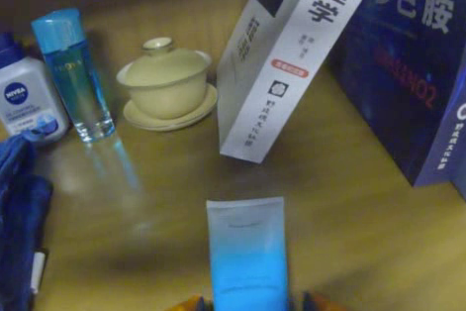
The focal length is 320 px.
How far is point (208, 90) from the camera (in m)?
0.281
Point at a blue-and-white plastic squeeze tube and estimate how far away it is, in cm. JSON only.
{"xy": [247, 285], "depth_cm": 13.7}
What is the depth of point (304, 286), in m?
0.160
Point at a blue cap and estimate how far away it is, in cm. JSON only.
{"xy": [2, 51], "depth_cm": 19.1}
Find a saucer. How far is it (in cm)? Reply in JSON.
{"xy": [178, 123], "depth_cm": 25.4}
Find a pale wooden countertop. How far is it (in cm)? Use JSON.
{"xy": [410, 246], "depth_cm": 17.3}
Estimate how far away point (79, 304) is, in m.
0.153
